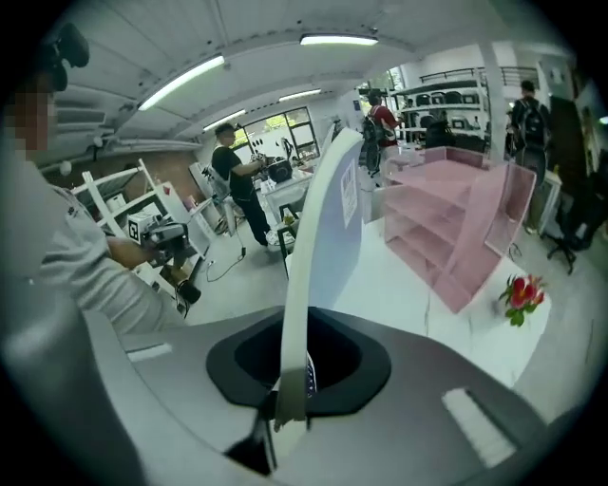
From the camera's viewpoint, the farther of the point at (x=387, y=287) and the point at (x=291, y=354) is the point at (x=387, y=287).
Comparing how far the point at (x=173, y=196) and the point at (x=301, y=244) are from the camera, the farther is the point at (x=173, y=196).
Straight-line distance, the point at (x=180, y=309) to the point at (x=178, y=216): 5 feet.
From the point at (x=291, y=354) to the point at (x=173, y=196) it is 10 feet.
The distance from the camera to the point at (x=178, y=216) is 6 feet.
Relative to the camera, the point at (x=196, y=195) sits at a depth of 12 feet.
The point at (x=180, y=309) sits 5 feet from the camera.
